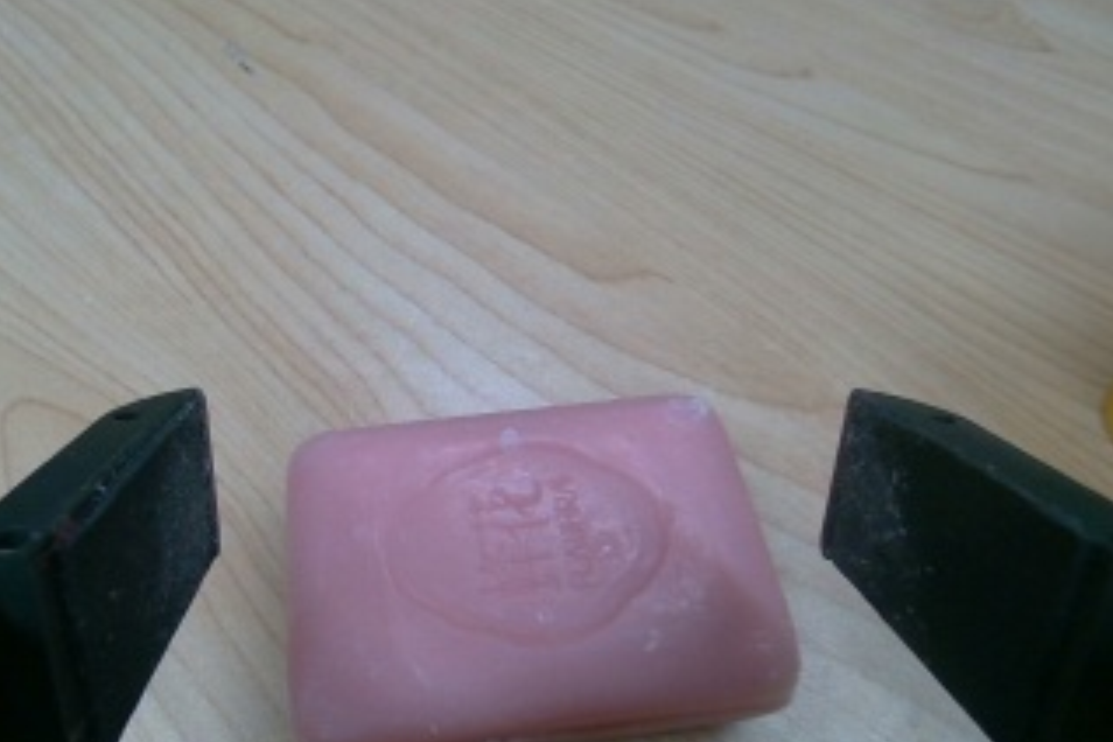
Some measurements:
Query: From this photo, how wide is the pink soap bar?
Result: about 2.0 inches
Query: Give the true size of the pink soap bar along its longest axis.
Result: about 2.9 inches
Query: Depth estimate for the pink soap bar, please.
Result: about 4.4 inches
